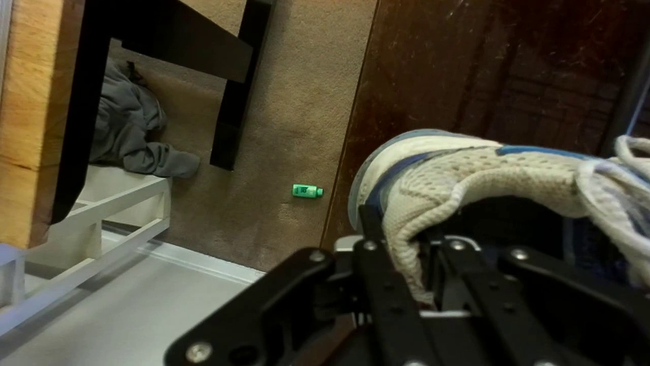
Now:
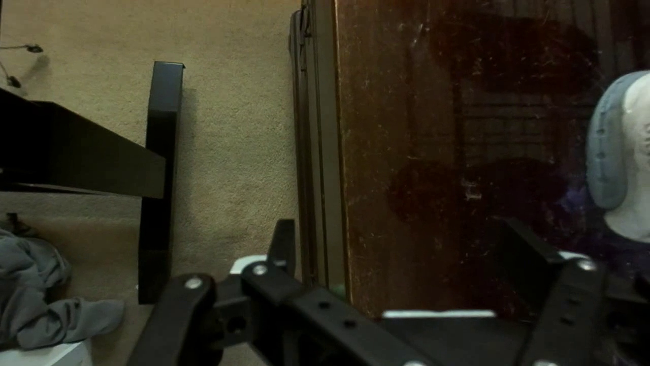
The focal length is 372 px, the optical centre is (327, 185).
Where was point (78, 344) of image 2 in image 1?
[163, 179]
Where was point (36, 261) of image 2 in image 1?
[143, 106]
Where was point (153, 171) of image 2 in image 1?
[239, 57]
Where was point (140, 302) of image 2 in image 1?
[211, 162]
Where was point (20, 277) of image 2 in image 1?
[130, 115]
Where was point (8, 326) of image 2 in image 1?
[119, 149]
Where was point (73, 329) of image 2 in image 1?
[161, 167]
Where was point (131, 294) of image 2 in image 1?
[206, 154]
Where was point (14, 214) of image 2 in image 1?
[132, 63]
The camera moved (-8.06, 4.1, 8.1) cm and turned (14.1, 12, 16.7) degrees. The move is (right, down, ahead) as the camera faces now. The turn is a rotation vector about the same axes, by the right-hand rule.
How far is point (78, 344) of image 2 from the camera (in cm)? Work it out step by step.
Same point in image 1: (163, 179)
Lens distortion: small
Corrected for the turn = (163, 179) rotated by (-14.1, -12, -16.7) degrees = (70, 346)
Parallax in x = 70 − 78 = -8 px, too small to triangulate
Estimated depth ≈ 95.6 cm
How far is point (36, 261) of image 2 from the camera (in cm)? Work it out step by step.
Same point in image 1: (143, 106)
Lens distortion: small
Corrected for the turn = (143, 106) rotated by (-14.1, -12, -16.7) degrees = (31, 269)
Parallax in y = 269 − 261 = 8 px, too small to triangulate
Estimated depth ≈ 95.6 cm
